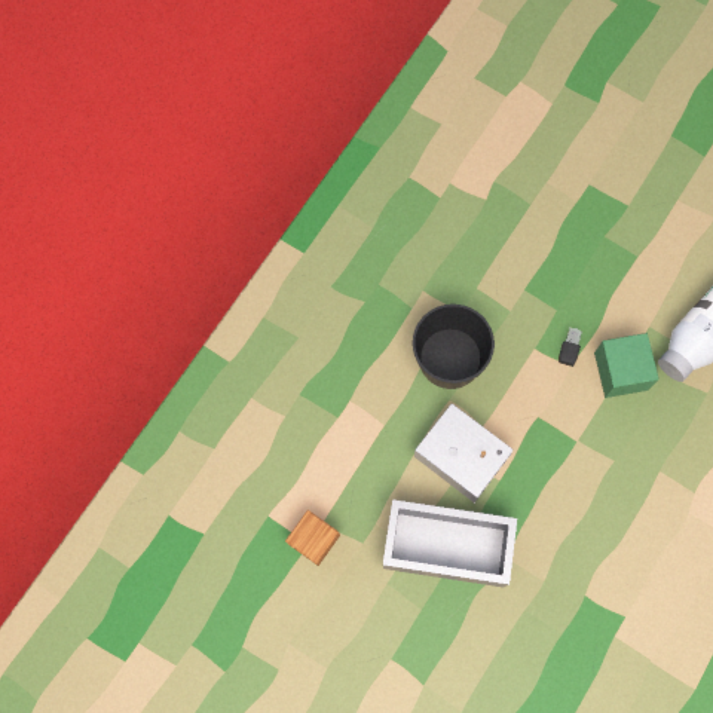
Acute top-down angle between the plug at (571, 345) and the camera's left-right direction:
73°
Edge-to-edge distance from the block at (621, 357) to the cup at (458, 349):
4 inches
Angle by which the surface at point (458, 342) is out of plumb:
90°
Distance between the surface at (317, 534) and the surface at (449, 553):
5 inches
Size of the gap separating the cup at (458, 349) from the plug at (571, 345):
3 inches
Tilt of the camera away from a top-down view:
15°
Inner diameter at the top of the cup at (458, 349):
3 inches
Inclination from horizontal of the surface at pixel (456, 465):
0°
